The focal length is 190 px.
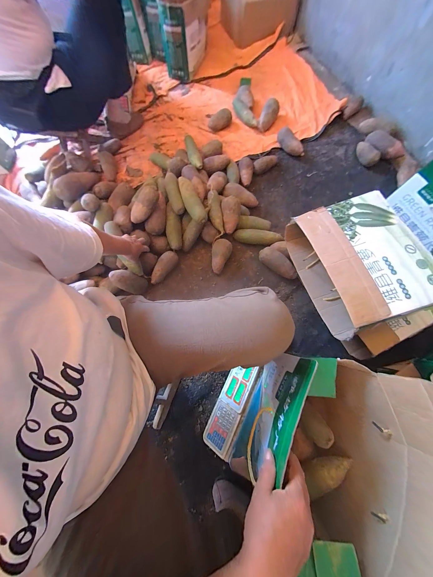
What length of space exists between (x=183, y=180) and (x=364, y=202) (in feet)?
1.95

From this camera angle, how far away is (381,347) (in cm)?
55.2

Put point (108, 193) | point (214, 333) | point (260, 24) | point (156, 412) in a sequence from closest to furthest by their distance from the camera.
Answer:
point (214, 333), point (156, 412), point (108, 193), point (260, 24)

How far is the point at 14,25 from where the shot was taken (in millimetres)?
494

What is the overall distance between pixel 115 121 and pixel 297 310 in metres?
1.20

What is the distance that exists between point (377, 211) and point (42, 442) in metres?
0.79

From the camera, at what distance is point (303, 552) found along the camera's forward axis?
0.22 meters

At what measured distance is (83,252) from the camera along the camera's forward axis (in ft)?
0.92

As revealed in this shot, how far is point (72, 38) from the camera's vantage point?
0.63 metres

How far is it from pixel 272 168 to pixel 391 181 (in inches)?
20.45

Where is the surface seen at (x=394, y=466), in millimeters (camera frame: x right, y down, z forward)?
(310, 311, 338)

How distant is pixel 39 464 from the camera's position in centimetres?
17.7

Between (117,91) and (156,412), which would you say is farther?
(117,91)

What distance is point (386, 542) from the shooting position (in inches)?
11.92

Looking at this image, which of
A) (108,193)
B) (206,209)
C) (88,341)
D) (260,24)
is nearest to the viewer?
(88,341)

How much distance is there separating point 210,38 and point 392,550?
2139mm

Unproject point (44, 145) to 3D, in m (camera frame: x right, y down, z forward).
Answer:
(-0.854, -0.708, 0.961)

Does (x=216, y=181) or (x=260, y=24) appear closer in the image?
(x=216, y=181)

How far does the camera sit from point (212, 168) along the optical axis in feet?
2.87

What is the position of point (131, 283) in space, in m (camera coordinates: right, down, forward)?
(-0.313, -0.017, 0.713)

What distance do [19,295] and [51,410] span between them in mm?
114

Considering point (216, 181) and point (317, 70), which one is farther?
point (317, 70)

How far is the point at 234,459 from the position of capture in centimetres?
55.6
